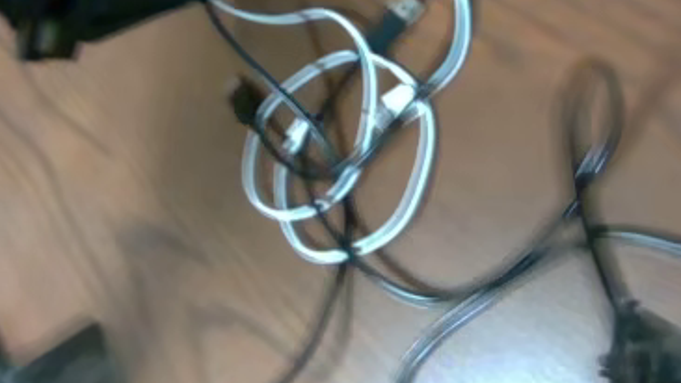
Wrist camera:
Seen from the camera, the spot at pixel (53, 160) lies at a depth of 51.2cm.
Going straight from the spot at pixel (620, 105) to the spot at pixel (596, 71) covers 1.8cm.
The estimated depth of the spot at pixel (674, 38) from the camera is 23.2cm.
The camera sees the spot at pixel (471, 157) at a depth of 27.8cm.
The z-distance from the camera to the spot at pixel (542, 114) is 26.1cm.
